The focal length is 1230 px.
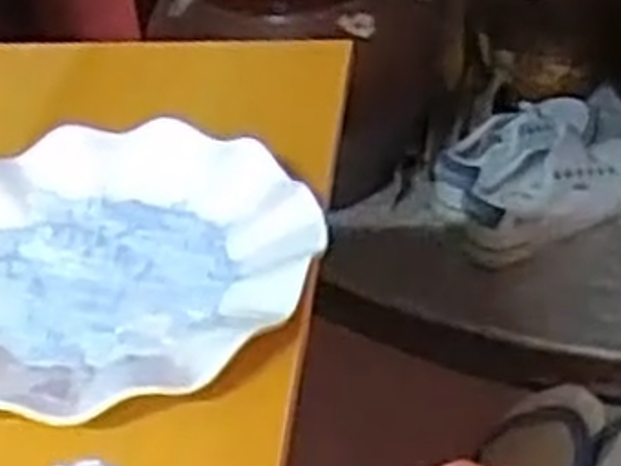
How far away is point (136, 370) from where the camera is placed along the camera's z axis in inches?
19.99

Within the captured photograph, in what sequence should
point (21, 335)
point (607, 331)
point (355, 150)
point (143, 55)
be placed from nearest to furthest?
point (21, 335), point (143, 55), point (607, 331), point (355, 150)

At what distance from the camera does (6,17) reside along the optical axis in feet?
4.547

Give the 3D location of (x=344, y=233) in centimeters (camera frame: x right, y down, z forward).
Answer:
(3.7, 0.0, 135.1)

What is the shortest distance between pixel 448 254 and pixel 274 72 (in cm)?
59.3

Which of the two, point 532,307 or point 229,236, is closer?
point 229,236

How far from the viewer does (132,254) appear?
56.3cm

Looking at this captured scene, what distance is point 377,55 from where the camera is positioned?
1259 millimetres

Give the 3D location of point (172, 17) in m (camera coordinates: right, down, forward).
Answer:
(-0.137, -0.215, 1.244)

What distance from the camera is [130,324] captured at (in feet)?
1.738

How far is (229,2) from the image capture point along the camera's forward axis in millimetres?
1215

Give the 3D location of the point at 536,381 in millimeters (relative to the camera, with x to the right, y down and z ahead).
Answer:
(225, 148, 1219)

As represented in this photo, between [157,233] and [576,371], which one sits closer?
[157,233]

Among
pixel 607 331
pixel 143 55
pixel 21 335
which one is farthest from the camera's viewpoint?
pixel 607 331

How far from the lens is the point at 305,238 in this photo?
534mm

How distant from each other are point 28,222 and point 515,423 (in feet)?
2.222

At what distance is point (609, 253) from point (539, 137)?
0.507 feet

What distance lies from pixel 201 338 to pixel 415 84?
0.865 m

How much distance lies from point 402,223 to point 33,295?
82.6 centimetres

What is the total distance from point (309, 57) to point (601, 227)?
64.4 cm

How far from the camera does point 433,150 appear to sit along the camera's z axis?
1.374 meters

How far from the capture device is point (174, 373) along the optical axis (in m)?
0.502

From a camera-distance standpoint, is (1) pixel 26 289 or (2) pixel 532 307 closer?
(1) pixel 26 289
